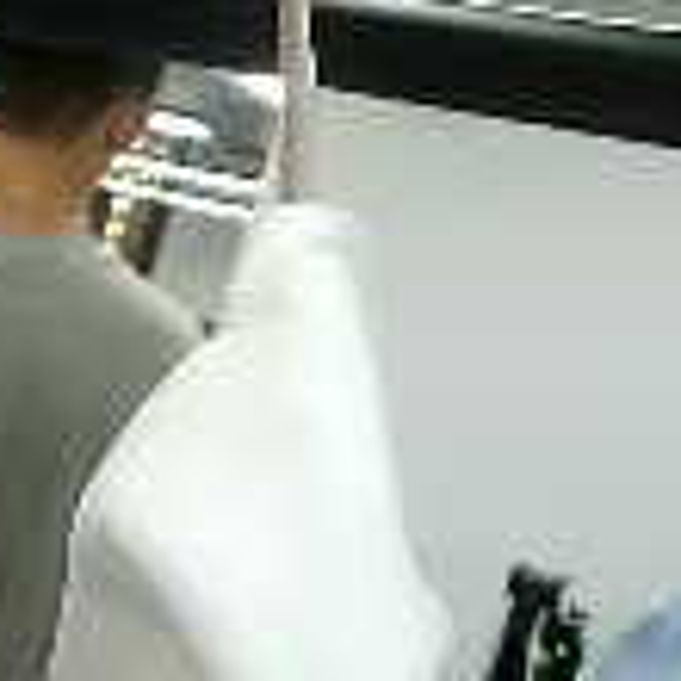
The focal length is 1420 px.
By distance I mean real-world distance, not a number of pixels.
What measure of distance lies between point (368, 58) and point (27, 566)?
97.6 cm

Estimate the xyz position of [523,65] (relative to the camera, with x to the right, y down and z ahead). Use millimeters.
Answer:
(53, -80, 427)

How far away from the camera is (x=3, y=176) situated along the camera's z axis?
4.787 ft

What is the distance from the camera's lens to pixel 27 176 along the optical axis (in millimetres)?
1463

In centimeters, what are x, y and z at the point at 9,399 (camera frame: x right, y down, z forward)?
(-31.3, 5.5, 133.7)

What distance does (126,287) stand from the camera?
4.738 feet

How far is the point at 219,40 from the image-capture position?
49.2cm

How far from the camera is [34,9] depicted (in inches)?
20.69

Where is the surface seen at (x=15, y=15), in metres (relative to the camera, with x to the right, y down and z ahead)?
(-0.118, -0.117, 0.529)

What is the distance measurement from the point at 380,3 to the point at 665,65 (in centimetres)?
9.5

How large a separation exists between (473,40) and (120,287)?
40.73 inches

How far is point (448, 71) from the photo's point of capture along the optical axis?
43.9 cm

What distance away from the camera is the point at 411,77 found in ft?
1.461

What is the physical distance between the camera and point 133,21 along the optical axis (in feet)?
1.664

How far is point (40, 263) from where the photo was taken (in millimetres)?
1405

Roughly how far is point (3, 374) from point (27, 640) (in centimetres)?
25.5
